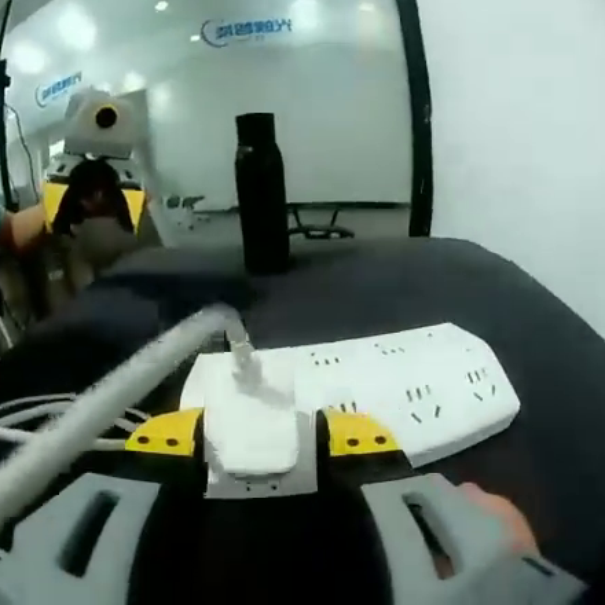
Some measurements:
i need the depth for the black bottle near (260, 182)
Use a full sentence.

In this image, the depth of the black bottle near (260, 182) is roughly 13.7 inches.

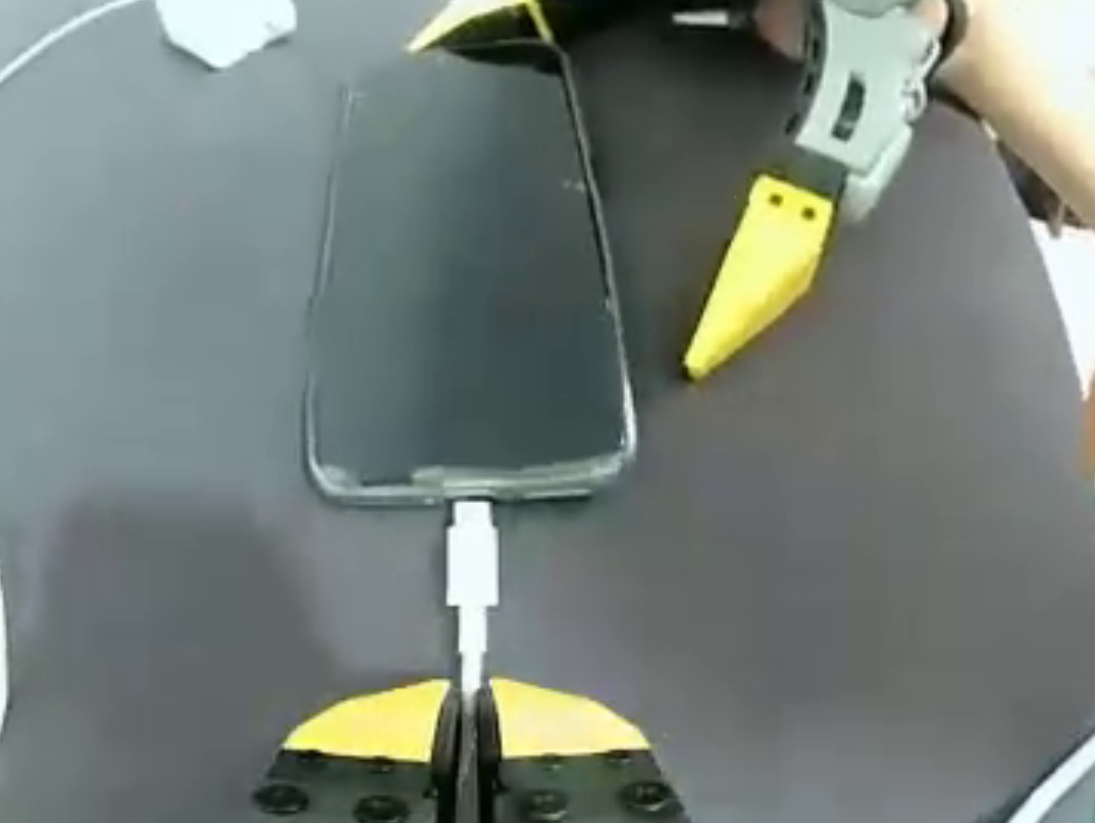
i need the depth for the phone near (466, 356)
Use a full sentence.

In this image, the depth of the phone near (466, 356) is roughly 6.4 inches.

